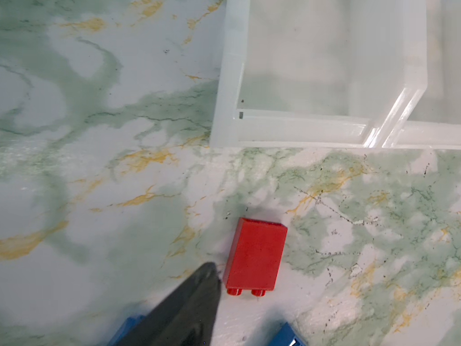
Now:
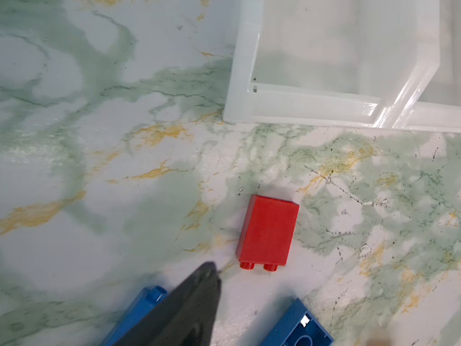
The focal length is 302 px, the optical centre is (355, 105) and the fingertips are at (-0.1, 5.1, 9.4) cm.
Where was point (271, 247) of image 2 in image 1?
[259, 270]
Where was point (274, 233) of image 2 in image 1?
[262, 256]
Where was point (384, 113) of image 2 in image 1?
[373, 133]
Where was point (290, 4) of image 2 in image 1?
[279, 25]
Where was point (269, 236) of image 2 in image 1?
[257, 259]
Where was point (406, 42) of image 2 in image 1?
[394, 64]
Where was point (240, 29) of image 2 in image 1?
[224, 59]
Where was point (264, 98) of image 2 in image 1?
[250, 123]
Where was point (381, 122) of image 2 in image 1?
[371, 142]
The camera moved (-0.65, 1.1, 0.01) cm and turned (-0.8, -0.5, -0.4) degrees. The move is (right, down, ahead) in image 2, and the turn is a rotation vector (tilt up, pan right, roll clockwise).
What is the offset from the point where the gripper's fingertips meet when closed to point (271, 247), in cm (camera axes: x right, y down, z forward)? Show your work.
Match in image 1: (259, 270)
Lens distortion: small
With the camera's turn undone = (259, 270) rotated by (0.8, 0.5, 0.4) degrees = (261, 263)
Parallax in y = 263 - 247 = 16 px
Pixels from centre = 263 - 105 = 158 px
Depth = (focal length * move down - pixels from centre * move ahead) / parallax = (302 * 1.1 - 158 * 0.01) / 16 = (332.2 - 1.58) / 16 = 330.62 / 16 = 20.7 cm
Right of the camera ~ -5.8 cm
Down from the camera ~ 9.1 cm
Offset = (right, down, depth) - fingertips = (-5.8, 9.1, 20.7) - (-0.1, 5.1, 9.4) = (-5.7, 4.0, 11.3) cm
Would closing now pinch that exact spot? no
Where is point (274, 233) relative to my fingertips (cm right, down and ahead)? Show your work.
Match in image 1: (262, 256)
Lens distortion: small, but non-square pixels can throw off triangulation
Estimated depth ~ 20.5 cm
Right of the camera ~ -5.6 cm
Down from the camera ~ 8.2 cm
Offset = (right, down, depth) - fingertips = (-5.6, 8.2, 20.5) - (-0.1, 5.1, 9.4) = (-5.5, 3.1, 11.1) cm
Would closing now pinch that exact spot? no
